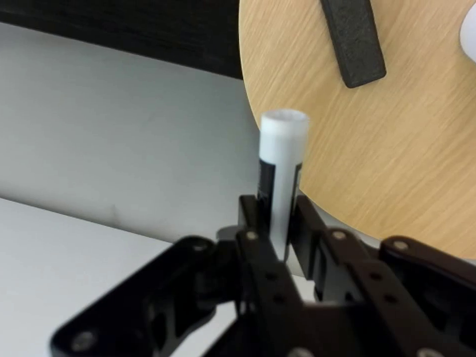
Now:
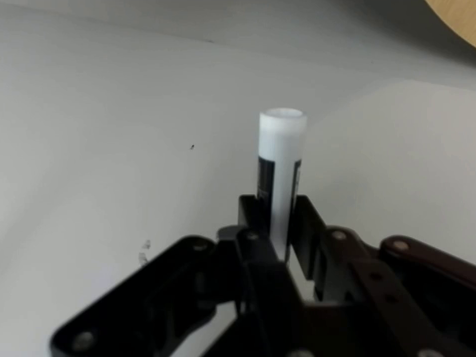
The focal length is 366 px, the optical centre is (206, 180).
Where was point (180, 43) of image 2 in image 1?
[73, 225]
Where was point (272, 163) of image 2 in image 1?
moved
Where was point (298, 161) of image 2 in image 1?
moved
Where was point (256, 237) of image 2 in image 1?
on the gripper
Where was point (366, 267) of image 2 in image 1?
on the gripper
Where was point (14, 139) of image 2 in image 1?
out of view
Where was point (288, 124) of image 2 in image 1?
moved
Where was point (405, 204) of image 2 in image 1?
out of view
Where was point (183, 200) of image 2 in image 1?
out of view
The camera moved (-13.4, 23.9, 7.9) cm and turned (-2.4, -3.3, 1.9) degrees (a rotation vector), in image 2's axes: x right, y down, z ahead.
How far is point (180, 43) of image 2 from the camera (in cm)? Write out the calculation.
Same point in image 1: (73, 225)
Lens distortion: small
Without the rotation = (73, 225) rotated by (2.4, 3.3, -1.9) degrees = (98, 213)
Shift in y = 213 - 43 = 170 px
Pixels from centre = 213 - 180 = 33 px
Depth = (focal length * move down - pixels from centre * move ahead) / shift = (366 * 23.9 - 33 * 7.9) / 170 = (8747.4 - 260.7) / 170 = 8486.7 / 170 = 49.9 cm
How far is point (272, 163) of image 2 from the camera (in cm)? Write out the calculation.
Same point in image 1: it moved, so can't triangulate
Estimated depth: about 14.6 cm
